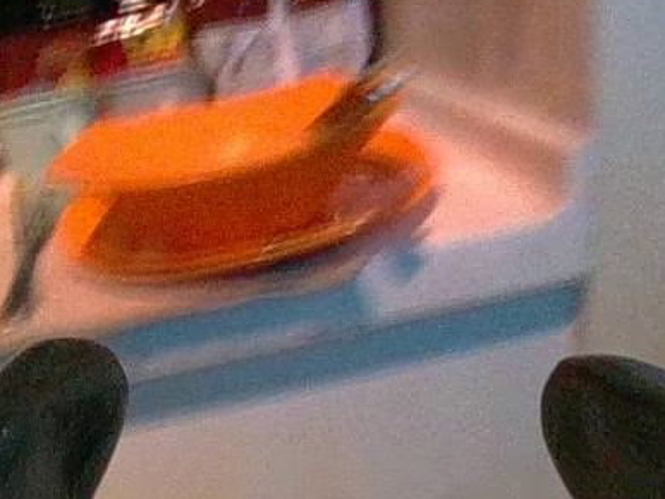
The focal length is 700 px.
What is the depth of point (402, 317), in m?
0.32
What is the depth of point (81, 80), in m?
0.58
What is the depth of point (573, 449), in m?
0.10
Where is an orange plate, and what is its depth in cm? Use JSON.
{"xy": [225, 226], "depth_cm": 30.2}
